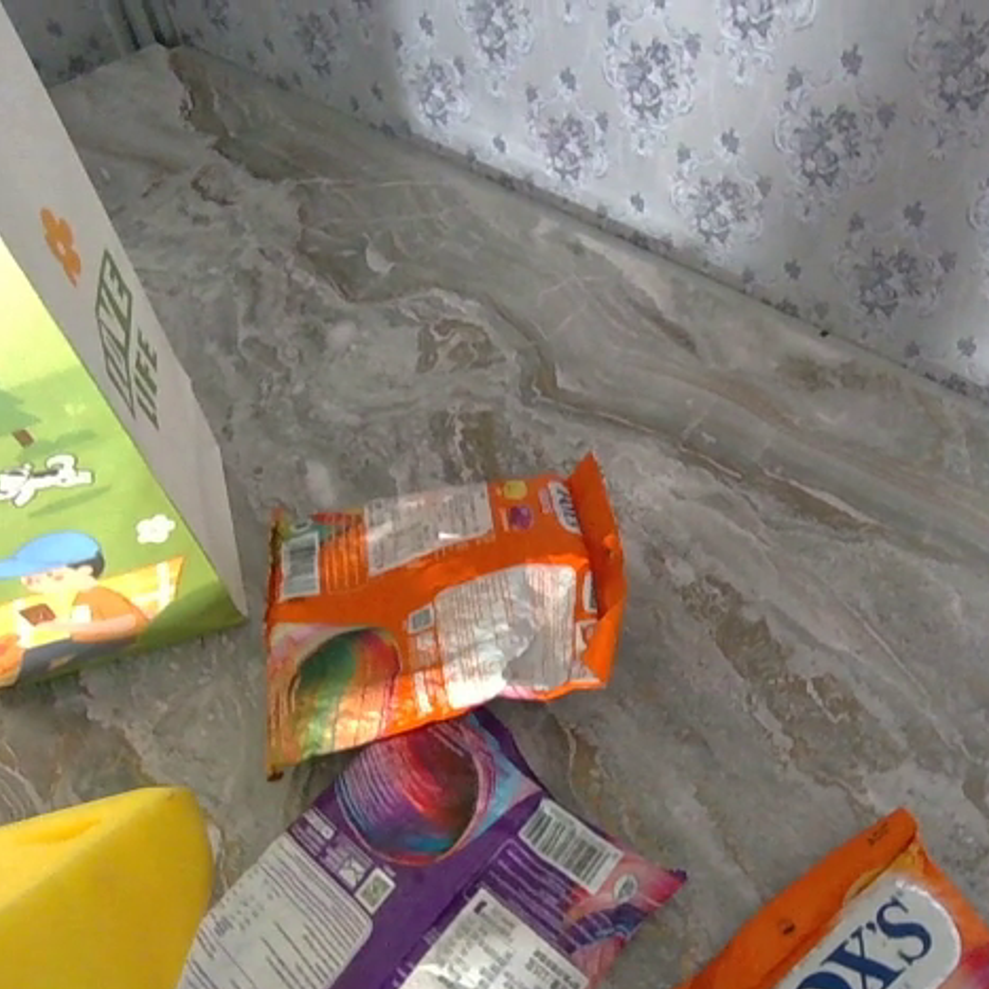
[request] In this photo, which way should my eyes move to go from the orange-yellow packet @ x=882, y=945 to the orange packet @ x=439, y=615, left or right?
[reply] left
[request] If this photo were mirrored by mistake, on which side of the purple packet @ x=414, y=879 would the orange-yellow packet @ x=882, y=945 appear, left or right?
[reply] left
